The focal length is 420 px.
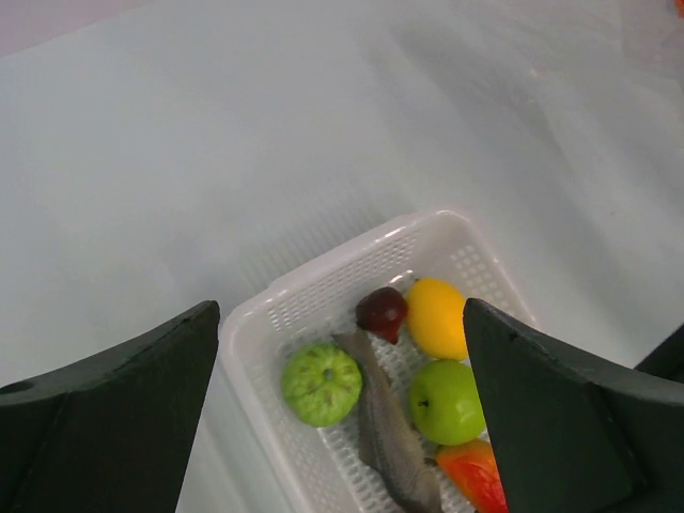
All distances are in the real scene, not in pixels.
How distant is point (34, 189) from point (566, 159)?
644 mm

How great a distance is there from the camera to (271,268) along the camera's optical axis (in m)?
0.452

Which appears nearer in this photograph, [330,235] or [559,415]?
[559,415]

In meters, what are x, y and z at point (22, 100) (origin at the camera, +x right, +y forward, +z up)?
(-0.357, 0.458, 0.173)

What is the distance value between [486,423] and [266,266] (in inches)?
13.89

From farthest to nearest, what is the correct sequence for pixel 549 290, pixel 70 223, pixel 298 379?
1. pixel 549 290
2. pixel 70 223
3. pixel 298 379

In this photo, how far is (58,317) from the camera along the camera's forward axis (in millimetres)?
408

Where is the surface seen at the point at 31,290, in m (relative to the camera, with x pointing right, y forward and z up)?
(-0.312, 0.410, -0.034)

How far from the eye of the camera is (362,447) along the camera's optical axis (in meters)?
0.372

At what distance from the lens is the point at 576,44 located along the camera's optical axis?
608 mm

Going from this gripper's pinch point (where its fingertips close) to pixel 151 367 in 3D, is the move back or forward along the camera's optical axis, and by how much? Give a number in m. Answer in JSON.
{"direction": "back", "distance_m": 0.053}

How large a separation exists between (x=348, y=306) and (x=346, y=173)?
0.523 feet

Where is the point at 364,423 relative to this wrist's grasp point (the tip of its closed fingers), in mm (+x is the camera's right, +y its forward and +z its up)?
(22, 231, -137)

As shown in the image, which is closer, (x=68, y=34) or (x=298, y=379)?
(x=298, y=379)

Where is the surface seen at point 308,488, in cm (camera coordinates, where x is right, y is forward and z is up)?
(-2.7, 32.3, -18.4)

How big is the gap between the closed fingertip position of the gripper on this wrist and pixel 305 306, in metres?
0.256

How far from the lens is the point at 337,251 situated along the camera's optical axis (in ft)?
1.188

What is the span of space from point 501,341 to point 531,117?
1.781 ft

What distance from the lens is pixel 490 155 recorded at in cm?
53.5

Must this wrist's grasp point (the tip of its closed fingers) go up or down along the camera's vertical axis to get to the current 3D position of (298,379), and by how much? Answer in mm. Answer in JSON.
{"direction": "down", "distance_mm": 91}

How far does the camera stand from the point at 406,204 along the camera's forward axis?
0.498 meters

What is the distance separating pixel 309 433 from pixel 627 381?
36.7 centimetres

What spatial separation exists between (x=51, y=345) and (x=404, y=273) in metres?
0.369

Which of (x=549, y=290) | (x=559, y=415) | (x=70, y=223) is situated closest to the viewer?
(x=559, y=415)

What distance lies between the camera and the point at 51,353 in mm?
399

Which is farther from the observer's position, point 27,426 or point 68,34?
point 68,34

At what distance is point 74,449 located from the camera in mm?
69
